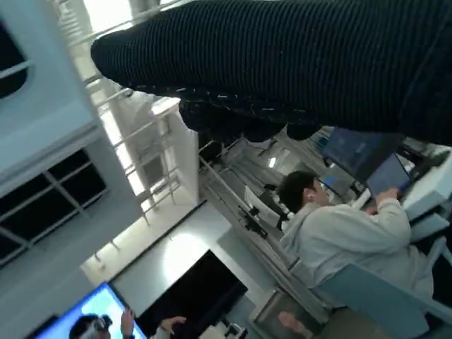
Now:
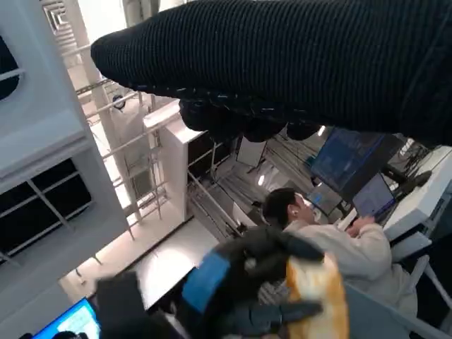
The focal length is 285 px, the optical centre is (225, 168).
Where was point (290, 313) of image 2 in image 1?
moved
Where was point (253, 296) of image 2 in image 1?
moved
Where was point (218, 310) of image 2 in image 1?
moved
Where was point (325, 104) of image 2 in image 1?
on the gripper
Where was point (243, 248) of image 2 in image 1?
moved
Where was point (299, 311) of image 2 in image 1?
moved
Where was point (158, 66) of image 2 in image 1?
on the gripper
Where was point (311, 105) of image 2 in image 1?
on the gripper
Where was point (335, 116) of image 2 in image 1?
on the gripper
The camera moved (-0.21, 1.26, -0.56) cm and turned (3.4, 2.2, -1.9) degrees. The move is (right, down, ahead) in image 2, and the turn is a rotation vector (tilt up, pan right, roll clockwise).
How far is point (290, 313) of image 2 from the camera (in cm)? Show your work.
Match in image 1: it moved, so can't triangulate
Depth by eye ≈ 20.5 cm
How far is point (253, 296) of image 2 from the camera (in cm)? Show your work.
Match in image 1: it moved, so can't triangulate
Depth by eye ≈ 23.6 cm
